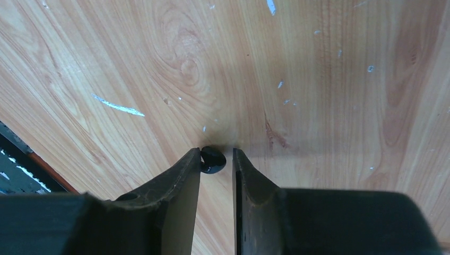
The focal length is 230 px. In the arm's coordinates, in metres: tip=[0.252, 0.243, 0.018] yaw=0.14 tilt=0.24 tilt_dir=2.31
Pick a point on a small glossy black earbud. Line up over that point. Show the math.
Small glossy black earbud: at (214, 159)
Going straight down, the gripper lands at: (213, 153)
Offset right in the image ≈ 0.000 m
Offset up in the image ≈ -0.005 m
Image right, in the arm's axes = (cos(yaw), sin(yaw)) = (cos(0.14), sin(0.14)) = (0.990, 0.140)
Image up, in the arm's axes = (-sin(yaw), cos(yaw)) = (-0.140, 0.990)
Move = offset right × image right + offset up × image up = 0.000 × (0.990, 0.140) + (-0.005) × (-0.140, 0.990) = (0.001, -0.005) m
New position = tip + move = (0.252, 0.243) + (0.001, -0.005) = (0.253, 0.238) m
Distance to move = √(0.001² + (-0.005)²) = 0.005 m
Lined up before the move (within 0.02 m)? 0.005 < 0.02, so yes
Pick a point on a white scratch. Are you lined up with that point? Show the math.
White scratch: at (131, 111)
Going straight down, the gripper lands at: (213, 153)
Offset right in the image ≈ -0.053 m
Offset up in the image ≈ 0.025 m
Image right, in the arm's axes = (cos(yaw), sin(yaw)) = (cos(0.14), sin(0.14)) = (0.990, 0.140)
Image up, in the arm's axes = (-sin(yaw), cos(yaw)) = (-0.140, 0.990)
Move = offset right × image right + offset up × image up = -0.053 × (0.990, 0.140) + 0.025 × (-0.140, 0.990) = (-0.056, 0.017) m
New position = tip + move = (0.252, 0.243) + (-0.056, 0.017) = (0.196, 0.260) m
Distance to move = √((-0.056)² + 0.017²) = 0.059 m
Lined up (within 0.02 m)? 0.059 ≥ 0.02, so no
